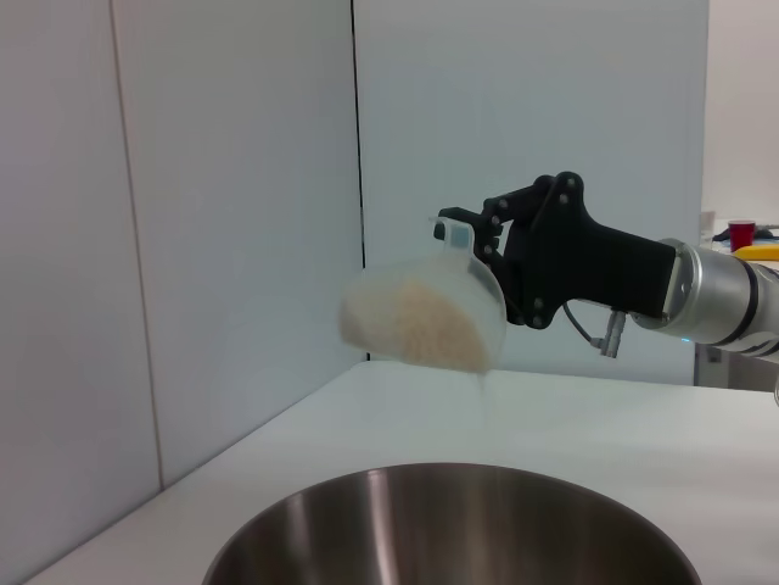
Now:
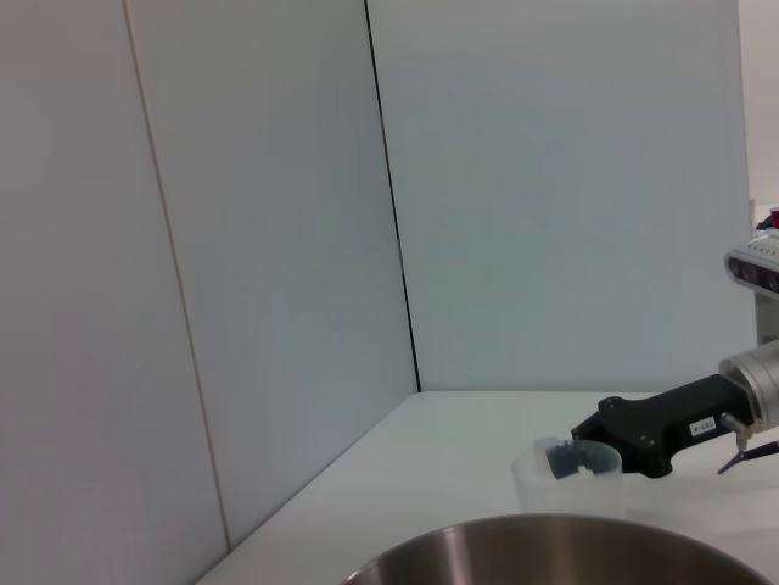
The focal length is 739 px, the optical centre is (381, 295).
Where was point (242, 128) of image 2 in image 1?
[211, 77]
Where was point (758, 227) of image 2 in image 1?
[715, 238]
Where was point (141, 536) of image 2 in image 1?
[74, 465]
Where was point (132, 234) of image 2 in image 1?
[89, 167]
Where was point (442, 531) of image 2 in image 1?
[366, 473]
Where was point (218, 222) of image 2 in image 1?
[178, 167]
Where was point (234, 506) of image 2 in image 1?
[170, 448]
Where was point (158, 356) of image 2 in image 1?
[106, 291]
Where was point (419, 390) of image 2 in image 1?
[366, 360]
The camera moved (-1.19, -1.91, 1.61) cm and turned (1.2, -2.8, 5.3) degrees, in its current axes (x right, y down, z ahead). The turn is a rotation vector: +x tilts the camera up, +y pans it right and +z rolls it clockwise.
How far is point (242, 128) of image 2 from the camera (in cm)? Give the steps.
Same point in image 1: (211, 77)
Lens distortion: small
With the camera's turn undone = (211, 77) rotated by (-1.2, 2.8, -5.3) degrees = (231, 111)
Disparity in y = 111 - 128 = -17 px
Pixels from centre = 111 - 295 = -184 px
Depth = (focal length * move down - pixels from centre * move ahead) / disparity = (739 * (-1.91) - (-184) * 1.61) / (-17) = (-1411.49 - (-296.24)) / (-17) = -1115.25 / (-17) = 65.6 cm
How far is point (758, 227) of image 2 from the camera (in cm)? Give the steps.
Same point in image 1: (715, 238)
Lens distortion: small
With the camera's turn undone = (715, 238) rotated by (-1.2, 2.8, -5.3) degrees = (753, 219)
Disparity in y = 219 - 227 = -8 px, too small to triangulate
Estimated depth: about 209.0 cm
